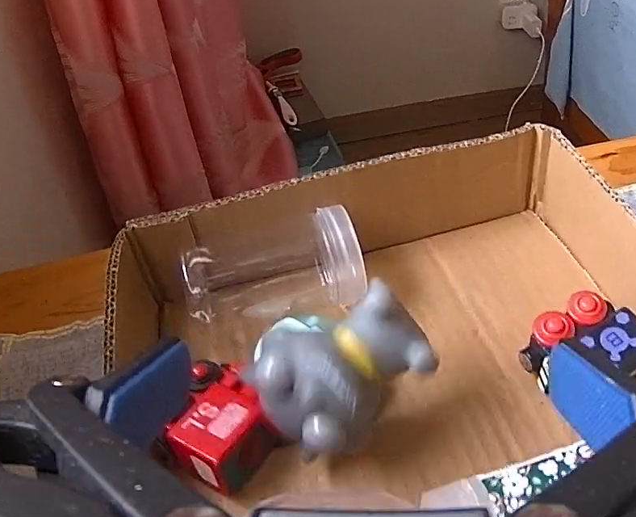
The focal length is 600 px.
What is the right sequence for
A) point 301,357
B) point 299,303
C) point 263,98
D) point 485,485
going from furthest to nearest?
point 263,98 > point 299,303 > point 301,357 > point 485,485

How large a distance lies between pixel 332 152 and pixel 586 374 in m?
1.07

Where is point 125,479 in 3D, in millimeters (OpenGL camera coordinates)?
(-26, -29, -73)

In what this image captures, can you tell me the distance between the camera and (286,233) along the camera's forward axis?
1.044ft

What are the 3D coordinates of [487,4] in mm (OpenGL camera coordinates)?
(397, 601, -1301)

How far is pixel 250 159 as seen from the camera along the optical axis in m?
1.06

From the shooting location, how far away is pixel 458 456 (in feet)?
0.83

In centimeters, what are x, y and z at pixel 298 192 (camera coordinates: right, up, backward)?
(-1.1, 3.5, -32.3)

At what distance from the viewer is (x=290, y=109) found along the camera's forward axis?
1.17m

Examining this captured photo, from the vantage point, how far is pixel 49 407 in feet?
0.29

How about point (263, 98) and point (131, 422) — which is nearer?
point (131, 422)

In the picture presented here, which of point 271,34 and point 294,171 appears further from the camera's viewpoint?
point 271,34

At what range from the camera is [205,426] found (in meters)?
0.24

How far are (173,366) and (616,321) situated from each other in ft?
0.68

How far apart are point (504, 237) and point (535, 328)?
109 mm

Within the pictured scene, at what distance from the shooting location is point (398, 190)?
0.34 metres

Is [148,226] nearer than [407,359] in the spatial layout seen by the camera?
No

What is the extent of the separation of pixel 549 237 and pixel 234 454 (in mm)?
228

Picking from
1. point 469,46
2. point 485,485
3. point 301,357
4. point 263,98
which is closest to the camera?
point 485,485

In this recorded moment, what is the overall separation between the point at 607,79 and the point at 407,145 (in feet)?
1.68

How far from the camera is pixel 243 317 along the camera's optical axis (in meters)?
0.31

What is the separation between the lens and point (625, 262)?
27.9 centimetres

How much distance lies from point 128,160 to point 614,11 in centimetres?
89.3
